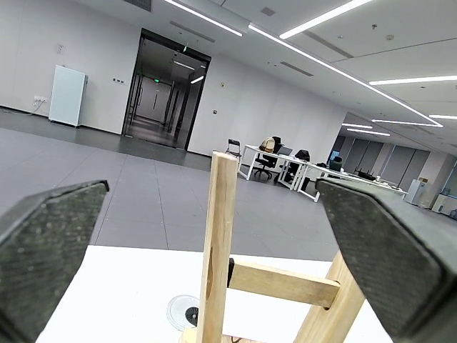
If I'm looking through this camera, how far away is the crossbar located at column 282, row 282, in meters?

0.215 m.

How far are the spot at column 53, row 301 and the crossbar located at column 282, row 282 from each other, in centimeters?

19.4 cm.

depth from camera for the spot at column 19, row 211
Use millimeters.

63 mm.

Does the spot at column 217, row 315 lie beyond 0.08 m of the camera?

Yep.

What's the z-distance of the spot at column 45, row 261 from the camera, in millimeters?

69 mm.

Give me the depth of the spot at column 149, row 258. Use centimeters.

44.7 cm.

